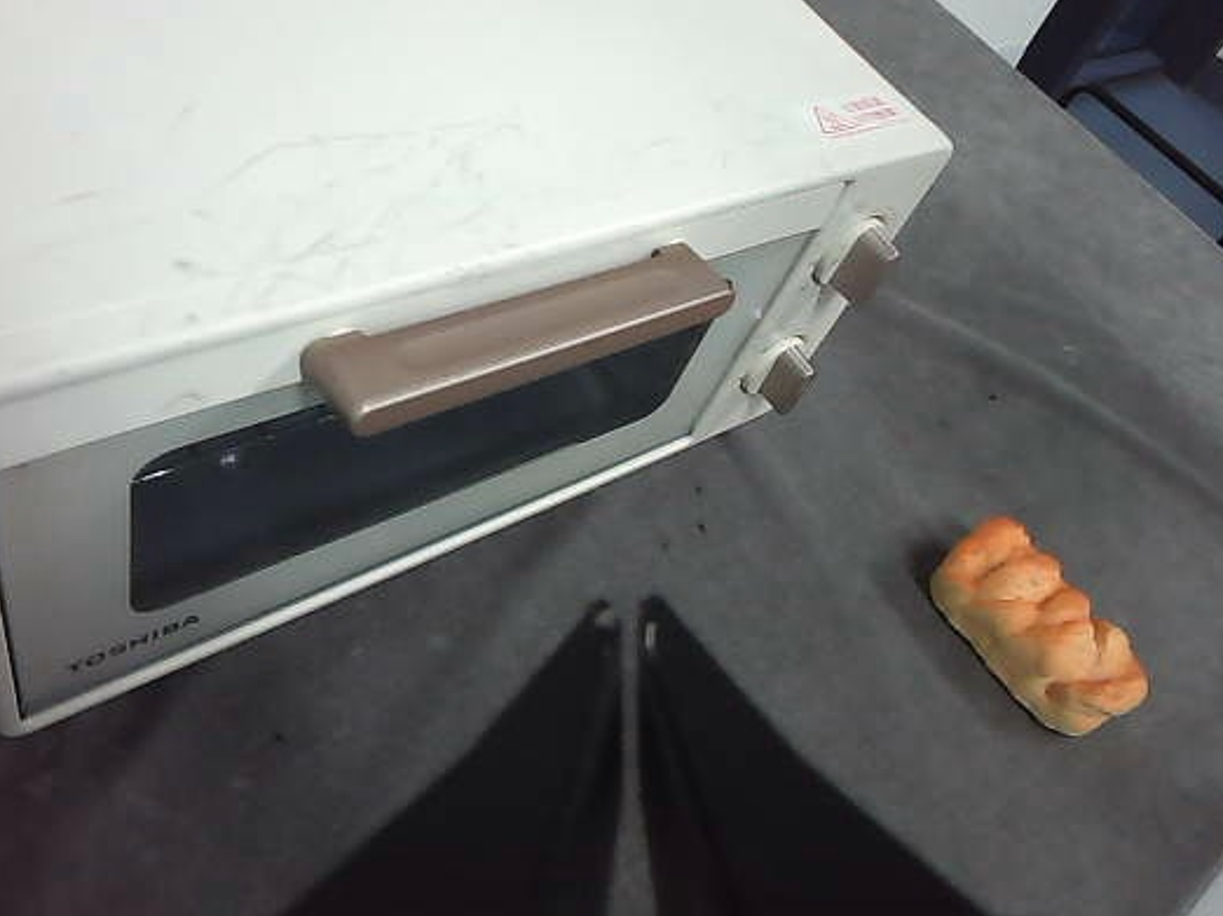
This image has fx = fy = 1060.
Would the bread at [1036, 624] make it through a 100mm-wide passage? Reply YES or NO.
YES

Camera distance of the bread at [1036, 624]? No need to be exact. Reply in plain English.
The bread at [1036, 624] is at a depth of 50cm.

